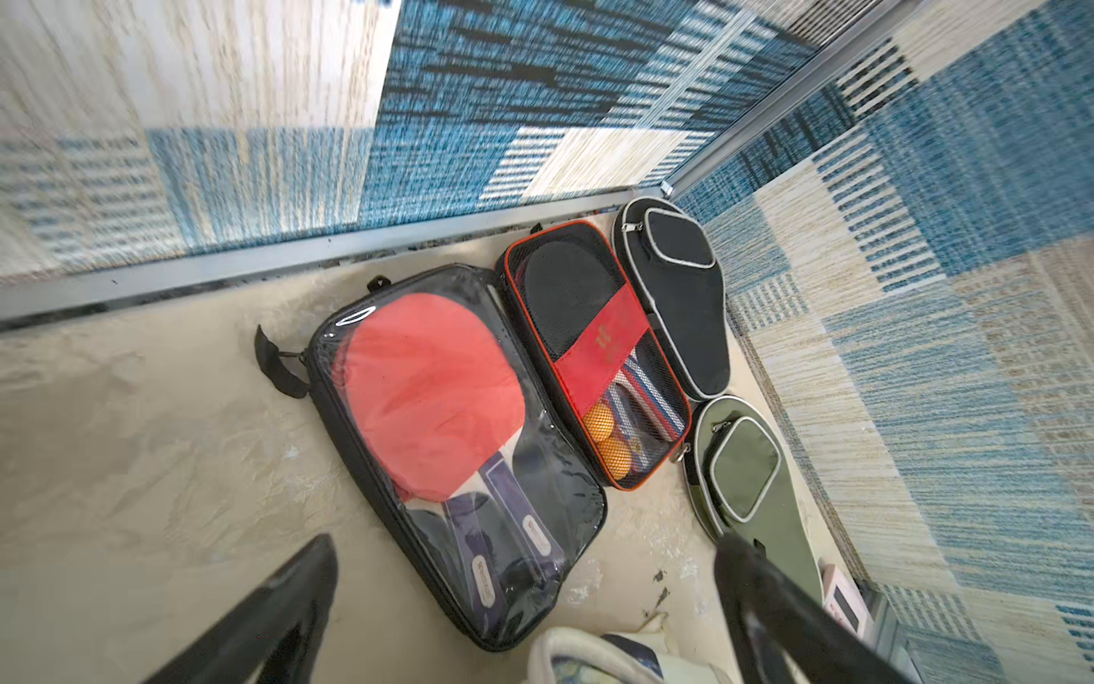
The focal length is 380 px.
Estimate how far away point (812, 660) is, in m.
0.064
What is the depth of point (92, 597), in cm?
21.1
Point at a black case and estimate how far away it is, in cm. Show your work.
Pixel: (658, 240)
Opposite edges: (638, 198), (728, 383)
Apparent span = sqrt((728 - 638)^2 + (383 - 198)^2) = 206 px
True span: about 27.1 cm
Distance = focal length * true span / apparent span = 380 * 27.1 / 206 = 50.0 cm
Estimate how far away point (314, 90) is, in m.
0.234
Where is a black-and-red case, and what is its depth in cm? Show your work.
Pixel: (613, 388)
Opposite edges: (536, 232), (655, 469)
Apparent span = sqrt((655 - 536)^2 + (469 - 232)^2) = 265 px
True span: about 26.9 cm
Distance = focal length * true span / apparent span = 380 * 26.9 / 265 = 38.6 cm
